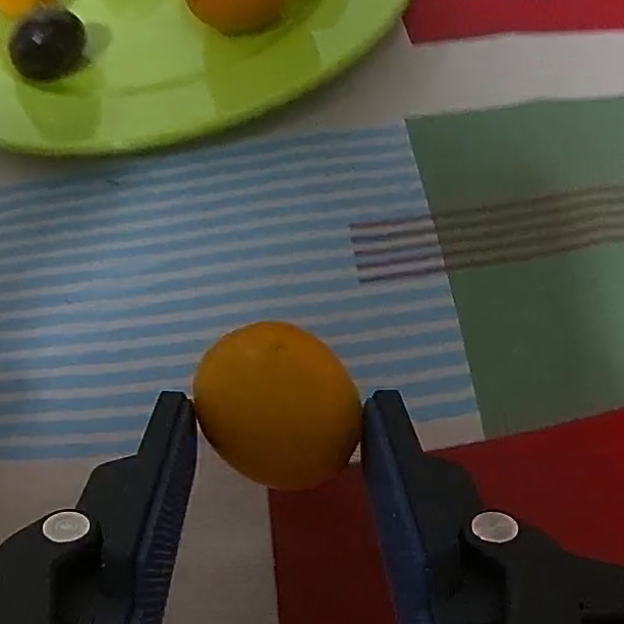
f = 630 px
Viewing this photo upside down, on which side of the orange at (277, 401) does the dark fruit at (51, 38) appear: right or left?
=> Right.
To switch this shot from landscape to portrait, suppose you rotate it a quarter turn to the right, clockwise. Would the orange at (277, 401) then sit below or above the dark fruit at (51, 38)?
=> Below.
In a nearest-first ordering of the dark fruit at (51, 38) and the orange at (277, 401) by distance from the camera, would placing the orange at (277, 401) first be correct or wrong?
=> Correct.
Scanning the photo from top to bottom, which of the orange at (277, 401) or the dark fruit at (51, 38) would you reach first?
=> The dark fruit.
